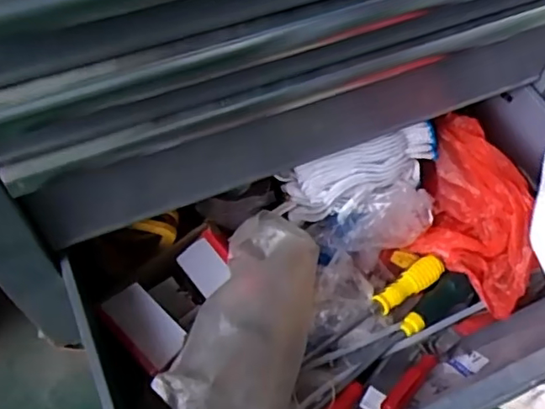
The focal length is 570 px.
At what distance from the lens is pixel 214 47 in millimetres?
380

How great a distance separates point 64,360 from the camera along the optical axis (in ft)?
2.666

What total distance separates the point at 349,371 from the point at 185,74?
39.5 cm

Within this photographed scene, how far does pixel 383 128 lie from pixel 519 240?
0.652 ft

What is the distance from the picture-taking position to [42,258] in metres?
0.516

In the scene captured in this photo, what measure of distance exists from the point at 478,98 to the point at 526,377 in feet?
1.050

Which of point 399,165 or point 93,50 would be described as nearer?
point 93,50

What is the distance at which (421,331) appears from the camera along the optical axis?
0.662m

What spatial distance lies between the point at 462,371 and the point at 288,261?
0.226m

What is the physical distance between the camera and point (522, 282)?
64.9 centimetres

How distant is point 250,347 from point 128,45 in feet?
0.984

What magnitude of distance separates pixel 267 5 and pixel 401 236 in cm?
37.9

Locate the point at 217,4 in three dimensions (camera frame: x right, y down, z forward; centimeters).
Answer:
(-3.5, -12.7, 36.3)

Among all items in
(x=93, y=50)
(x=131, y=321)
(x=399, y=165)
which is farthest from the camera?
(x=399, y=165)

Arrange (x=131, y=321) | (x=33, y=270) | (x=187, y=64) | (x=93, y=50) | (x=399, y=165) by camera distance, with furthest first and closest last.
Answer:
(x=399, y=165)
(x=131, y=321)
(x=33, y=270)
(x=187, y=64)
(x=93, y=50)

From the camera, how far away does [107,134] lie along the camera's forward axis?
42.1cm

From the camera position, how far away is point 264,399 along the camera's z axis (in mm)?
550

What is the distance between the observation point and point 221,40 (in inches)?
14.97

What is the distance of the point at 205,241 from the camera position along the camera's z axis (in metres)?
0.660

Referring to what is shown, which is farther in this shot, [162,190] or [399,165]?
[399,165]

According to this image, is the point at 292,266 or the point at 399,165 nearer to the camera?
the point at 292,266

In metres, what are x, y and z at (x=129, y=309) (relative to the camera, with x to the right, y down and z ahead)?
(-0.148, 0.108, 0.590)

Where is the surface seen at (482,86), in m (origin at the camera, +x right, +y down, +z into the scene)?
(0.240, -0.135, 0.652)
